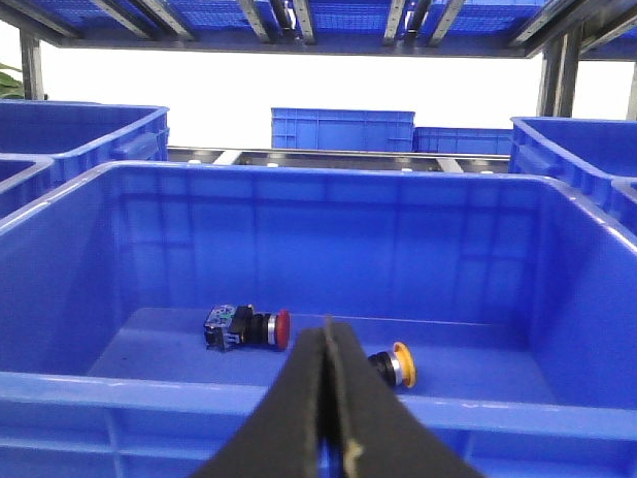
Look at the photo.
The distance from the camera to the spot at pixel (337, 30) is 202.3 centimetres.
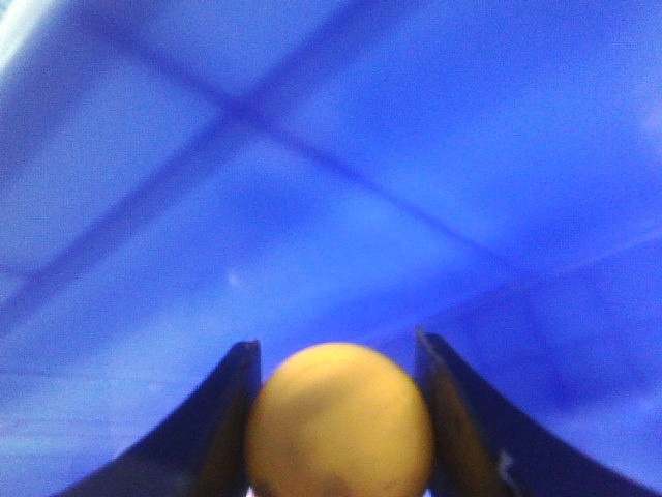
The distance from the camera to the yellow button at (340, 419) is 9.4 centimetres.
